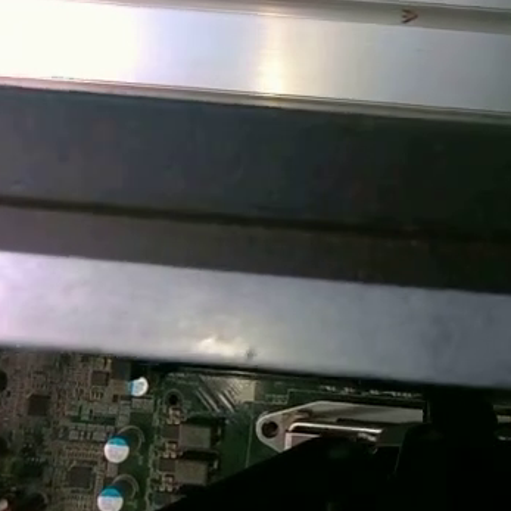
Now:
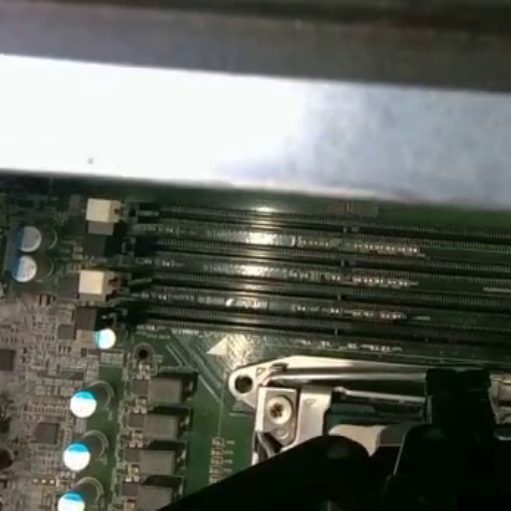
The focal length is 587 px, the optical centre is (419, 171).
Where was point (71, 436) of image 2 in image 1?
[103, 480]
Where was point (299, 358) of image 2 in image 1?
[324, 403]
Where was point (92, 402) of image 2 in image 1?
[124, 448]
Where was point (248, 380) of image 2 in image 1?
[274, 425]
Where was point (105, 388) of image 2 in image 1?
[136, 433]
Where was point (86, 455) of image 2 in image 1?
[118, 500]
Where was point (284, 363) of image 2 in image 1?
[310, 408]
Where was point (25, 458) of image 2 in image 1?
[59, 502]
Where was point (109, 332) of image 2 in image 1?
[142, 380]
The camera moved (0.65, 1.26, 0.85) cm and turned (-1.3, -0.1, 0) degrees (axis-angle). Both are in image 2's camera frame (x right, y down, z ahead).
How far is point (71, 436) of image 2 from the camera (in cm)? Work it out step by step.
In image 1: (103, 480)
Lens distortion: too large to triangulate
Depth ≈ 17.5 cm
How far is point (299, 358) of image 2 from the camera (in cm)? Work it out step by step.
In image 1: (324, 403)
Lens distortion: small
With the camera's turn undone = (324, 403) rotated by (1.3, 0.1, 0) degrees = (326, 388)
Shift in y = 388 − 358 = 30 px
Pixels from centre = 388 − 171 = 217 px
Depth = (focal length × move down − pixels from centre × move ahead) ÷ shift = (587 × 1.26 − 217 × 0.85) ÷ 30 = (739.62 − 184.45) ÷ 30 = 555.17 ÷ 30 = 18.5 cm
